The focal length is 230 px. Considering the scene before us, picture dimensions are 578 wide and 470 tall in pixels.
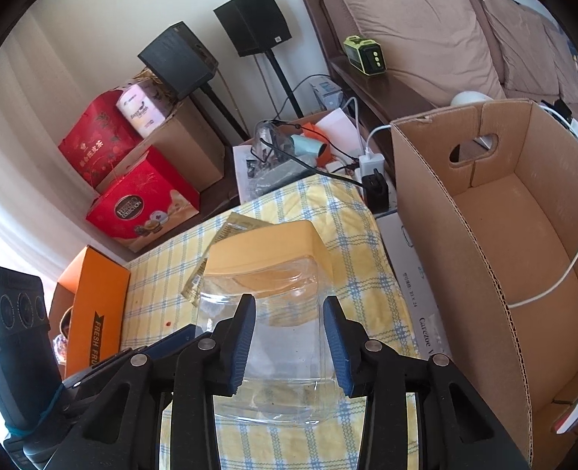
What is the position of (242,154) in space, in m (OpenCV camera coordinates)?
(-0.129, -0.228, 0.616)

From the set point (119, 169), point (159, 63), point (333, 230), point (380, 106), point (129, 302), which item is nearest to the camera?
point (333, 230)

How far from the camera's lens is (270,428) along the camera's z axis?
0.139 meters

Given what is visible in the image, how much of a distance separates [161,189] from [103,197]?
20.2 cm

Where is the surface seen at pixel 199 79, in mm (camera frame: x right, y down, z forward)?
(-260, -458, 531)

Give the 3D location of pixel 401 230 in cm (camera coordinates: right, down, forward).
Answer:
(14.9, -0.6, 28.1)

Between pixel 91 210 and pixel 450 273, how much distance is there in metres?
0.844

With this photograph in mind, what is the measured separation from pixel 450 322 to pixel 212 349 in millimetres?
210

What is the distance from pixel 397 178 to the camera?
0.235 m

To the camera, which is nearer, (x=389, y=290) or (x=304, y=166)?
(x=389, y=290)

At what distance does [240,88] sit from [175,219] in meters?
0.568

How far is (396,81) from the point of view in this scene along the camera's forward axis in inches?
15.30

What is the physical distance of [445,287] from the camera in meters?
0.173

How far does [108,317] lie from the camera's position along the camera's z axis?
0.247m

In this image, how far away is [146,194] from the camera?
0.552m

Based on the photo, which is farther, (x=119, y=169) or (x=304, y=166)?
(x=119, y=169)

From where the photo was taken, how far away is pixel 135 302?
0.288 metres

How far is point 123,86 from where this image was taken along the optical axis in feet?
1.510

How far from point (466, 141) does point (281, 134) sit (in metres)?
0.486

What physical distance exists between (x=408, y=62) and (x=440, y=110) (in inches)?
19.22

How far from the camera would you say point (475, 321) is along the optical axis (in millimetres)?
114

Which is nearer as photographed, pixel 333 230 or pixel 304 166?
pixel 333 230

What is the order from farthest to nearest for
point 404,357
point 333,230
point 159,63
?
point 159,63 → point 333,230 → point 404,357
